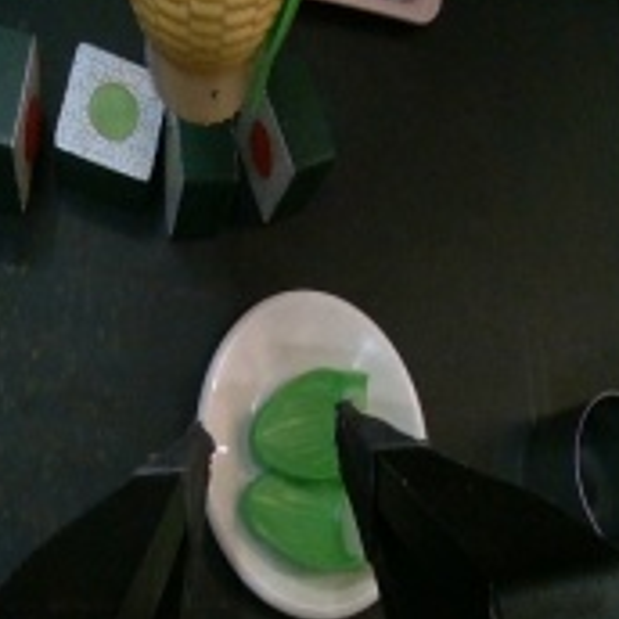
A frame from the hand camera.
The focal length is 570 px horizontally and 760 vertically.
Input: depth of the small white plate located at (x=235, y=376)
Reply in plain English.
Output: The small white plate located at (x=235, y=376) sits 21.7 cm from the camera.
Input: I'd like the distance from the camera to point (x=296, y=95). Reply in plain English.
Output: Point (x=296, y=95) is at a depth of 22.3 cm.
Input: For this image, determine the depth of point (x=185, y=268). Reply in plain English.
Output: The scene depth at point (x=185, y=268) is 23.0 cm.
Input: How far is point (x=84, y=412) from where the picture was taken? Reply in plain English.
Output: The distance between the lens and point (x=84, y=412) is 20.3 cm.
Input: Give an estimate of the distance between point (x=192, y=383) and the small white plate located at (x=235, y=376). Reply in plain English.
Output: The distance from point (x=192, y=383) to the small white plate located at (x=235, y=376) is 1.8 cm.
